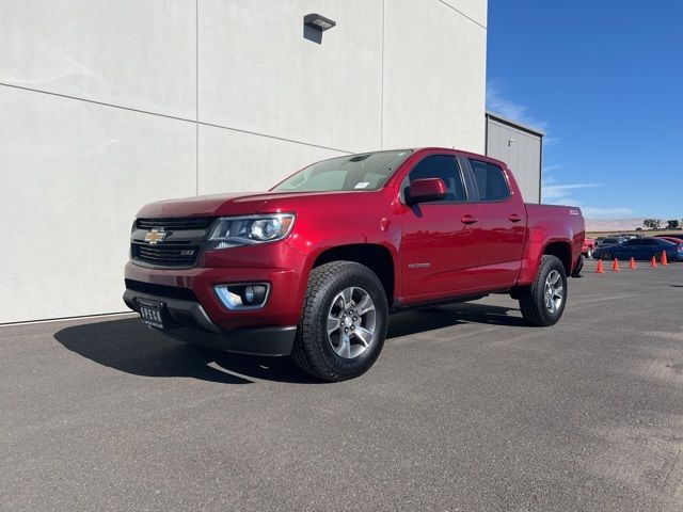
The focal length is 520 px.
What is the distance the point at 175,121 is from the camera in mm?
7820

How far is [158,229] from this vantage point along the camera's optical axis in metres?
4.07

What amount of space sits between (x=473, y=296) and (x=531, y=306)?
4.35 feet

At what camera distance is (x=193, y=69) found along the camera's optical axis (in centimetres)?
802

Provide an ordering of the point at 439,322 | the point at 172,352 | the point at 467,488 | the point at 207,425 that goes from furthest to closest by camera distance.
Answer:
the point at 439,322
the point at 172,352
the point at 207,425
the point at 467,488

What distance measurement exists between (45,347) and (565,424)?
4722mm

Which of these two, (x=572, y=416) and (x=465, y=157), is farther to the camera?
(x=465, y=157)

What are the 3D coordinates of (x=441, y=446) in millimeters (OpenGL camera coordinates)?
(535, -1022, -2801)

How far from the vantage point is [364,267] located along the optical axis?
159 inches

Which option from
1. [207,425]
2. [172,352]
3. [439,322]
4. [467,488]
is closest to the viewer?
[467,488]

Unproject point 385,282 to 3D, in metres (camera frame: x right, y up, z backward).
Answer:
(0.38, -0.22, -4.43)

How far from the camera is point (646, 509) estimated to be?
7.17ft

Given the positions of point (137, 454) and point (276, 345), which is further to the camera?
point (276, 345)

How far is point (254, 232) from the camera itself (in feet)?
11.5

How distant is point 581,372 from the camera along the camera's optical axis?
427 cm

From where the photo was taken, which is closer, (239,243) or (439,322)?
(239,243)

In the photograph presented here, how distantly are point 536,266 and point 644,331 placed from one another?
1541mm

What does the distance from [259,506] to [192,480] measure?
16.3 inches

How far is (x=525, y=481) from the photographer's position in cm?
242

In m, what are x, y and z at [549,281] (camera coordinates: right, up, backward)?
(2.53, -0.31, -6.38)

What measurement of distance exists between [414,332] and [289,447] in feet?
10.9

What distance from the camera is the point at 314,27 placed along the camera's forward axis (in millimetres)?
9961

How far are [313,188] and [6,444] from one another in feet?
10.3
